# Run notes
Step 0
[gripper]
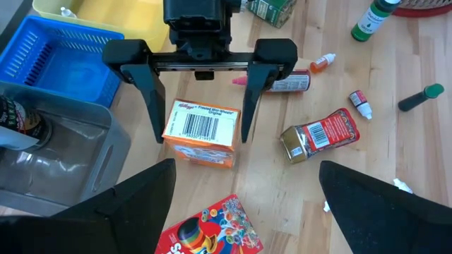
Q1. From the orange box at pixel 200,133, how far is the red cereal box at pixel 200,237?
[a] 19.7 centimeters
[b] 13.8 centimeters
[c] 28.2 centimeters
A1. b

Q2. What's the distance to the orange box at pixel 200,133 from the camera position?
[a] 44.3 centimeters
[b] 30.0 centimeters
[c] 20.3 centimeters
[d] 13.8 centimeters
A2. c

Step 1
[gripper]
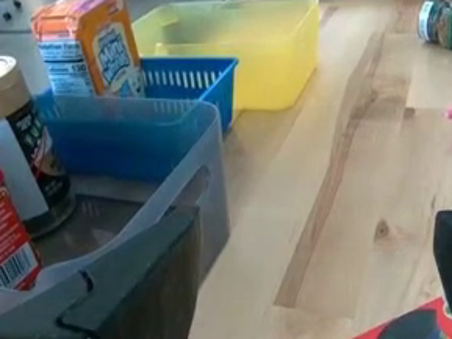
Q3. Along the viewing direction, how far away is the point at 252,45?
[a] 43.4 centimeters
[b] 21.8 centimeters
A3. a

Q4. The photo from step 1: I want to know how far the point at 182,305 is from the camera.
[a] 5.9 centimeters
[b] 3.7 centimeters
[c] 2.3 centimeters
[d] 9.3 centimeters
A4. d

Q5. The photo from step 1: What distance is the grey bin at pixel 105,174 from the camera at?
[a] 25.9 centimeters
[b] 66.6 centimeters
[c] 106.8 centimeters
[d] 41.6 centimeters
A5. d

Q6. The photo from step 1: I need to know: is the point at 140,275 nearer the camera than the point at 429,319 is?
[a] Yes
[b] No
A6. a

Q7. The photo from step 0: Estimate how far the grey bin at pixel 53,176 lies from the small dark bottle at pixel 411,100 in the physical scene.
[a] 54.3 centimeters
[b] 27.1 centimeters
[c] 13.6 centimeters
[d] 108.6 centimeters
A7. a

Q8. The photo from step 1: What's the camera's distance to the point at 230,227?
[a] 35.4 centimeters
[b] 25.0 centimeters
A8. a

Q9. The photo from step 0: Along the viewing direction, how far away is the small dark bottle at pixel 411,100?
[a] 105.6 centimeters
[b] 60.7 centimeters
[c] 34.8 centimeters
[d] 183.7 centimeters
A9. c

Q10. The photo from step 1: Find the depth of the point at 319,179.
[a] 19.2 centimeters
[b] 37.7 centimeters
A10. b

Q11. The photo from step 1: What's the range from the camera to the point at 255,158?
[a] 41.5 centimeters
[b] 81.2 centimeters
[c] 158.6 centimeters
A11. a

